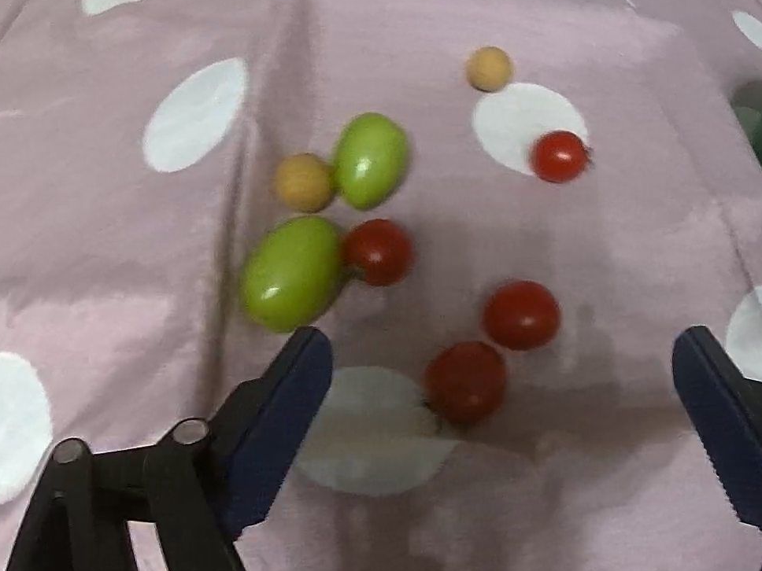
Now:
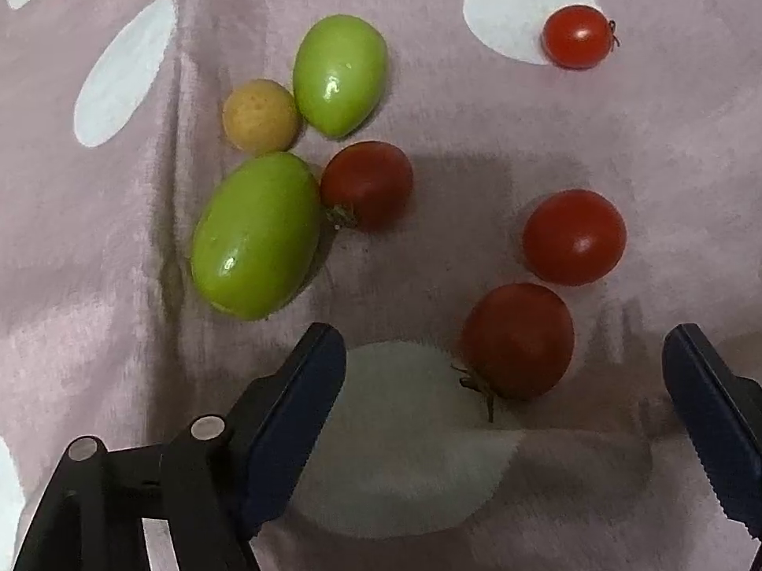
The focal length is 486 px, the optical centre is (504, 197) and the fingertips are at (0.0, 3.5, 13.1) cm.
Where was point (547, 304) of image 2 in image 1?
[492, 360]
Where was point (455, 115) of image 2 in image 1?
[452, 205]
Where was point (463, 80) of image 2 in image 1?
[463, 178]
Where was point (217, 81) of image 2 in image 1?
[273, 146]
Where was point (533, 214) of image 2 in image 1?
[495, 293]
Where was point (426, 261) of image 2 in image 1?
[411, 313]
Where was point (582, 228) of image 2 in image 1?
[529, 310]
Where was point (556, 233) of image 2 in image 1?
[508, 310]
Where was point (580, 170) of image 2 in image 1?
[538, 264]
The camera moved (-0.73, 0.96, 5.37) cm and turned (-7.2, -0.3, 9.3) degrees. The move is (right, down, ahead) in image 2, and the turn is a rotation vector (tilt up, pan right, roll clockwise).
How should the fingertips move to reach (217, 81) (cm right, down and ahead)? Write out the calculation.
Match in image 1: (273, 146)
Lens distortion: too large to triangulate
Depth ≈ 15.1 cm
Right of the camera ≈ -10.4 cm
Down from the camera ≈ -4.2 cm
Offset = (right, down, depth) - fingertips = (-10.4, -4.2, 15.1) - (0.0, 3.5, 13.1) = (-10.4, -7.7, 2.0) cm
If I closed now, would that point be between the fingertips? no
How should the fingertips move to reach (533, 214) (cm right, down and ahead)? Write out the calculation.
Match in image 1: (495, 293)
Lens distortion: small
Corrected for the turn = (495, 293) rotated by (7.2, 0.3, -9.3) degrees = (508, 231)
Disparity in x = 508 - 533 = -25 px
Pixels from centre = 508 - 504 = 4 px
Depth = (focal length * move right - pixels from centre * move ahead) / disparity = (486 * (-0.73) - 4 * 5.37) / (-25) = (-354.78 - 21.48) / (-25) = -376.26 / (-25) = 15.1 cm
Right of the camera = (x - centre x) * depth / focal length = (533 - 504) * 15.1 / 486 = 0.9 cm
Down from the camera = (y - centre y) * depth / focal length = (214 - 197) * 15.1 / 486 = 0.5 cm
Offset = (right, down, depth) - fingertips = (0.9, 0.5, 15.1) - (0.0, 3.5, 13.1) = (0.9, -3.0, 2.0) cm
If I closed now, would that point be between the fingertips? no
